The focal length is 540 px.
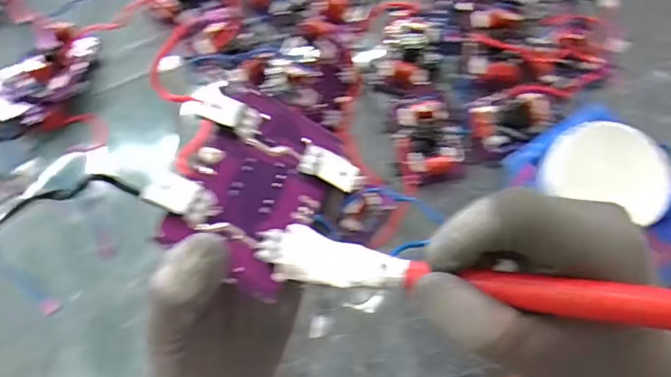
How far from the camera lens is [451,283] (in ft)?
0.676

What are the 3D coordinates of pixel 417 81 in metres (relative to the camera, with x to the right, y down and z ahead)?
(0.089, -0.117, 0.585)

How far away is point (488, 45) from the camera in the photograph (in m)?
0.567

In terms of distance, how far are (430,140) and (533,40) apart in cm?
15.9

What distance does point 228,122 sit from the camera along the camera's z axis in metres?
0.267

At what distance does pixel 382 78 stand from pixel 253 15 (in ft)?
0.539

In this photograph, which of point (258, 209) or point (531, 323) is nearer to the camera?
point (531, 323)

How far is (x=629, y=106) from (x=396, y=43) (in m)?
0.269

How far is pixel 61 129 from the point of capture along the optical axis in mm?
596

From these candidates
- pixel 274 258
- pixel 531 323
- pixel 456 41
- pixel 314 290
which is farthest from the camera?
pixel 456 41

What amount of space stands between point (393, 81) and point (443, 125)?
0.073m

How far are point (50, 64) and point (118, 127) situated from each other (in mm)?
95

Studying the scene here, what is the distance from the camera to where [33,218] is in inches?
22.05

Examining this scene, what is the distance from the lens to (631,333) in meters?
0.200

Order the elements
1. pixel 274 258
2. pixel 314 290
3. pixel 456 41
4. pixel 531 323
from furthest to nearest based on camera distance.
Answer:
pixel 456 41 → pixel 314 290 → pixel 274 258 → pixel 531 323

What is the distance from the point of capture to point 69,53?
607 millimetres

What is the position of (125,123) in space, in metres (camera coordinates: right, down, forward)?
(-0.240, -0.075, 0.615)

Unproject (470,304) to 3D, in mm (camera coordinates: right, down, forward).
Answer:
(51, 44, 204)

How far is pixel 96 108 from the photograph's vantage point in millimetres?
601

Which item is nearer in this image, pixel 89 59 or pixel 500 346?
pixel 500 346

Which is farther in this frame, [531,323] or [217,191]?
[217,191]

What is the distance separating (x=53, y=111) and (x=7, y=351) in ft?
0.823

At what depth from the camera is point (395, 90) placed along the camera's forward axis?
0.584 m
